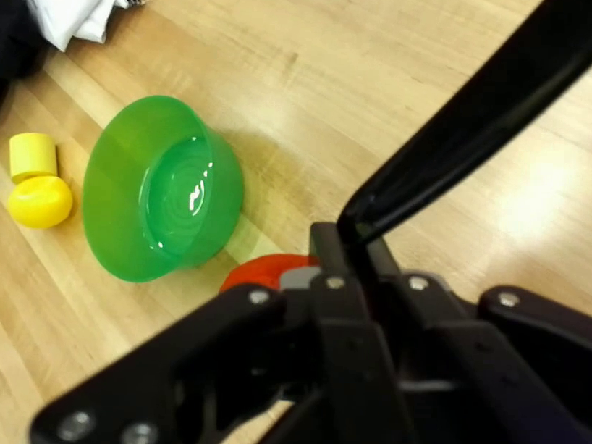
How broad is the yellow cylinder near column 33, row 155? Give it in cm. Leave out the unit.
3.8

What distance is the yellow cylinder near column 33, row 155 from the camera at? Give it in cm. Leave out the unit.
45.1

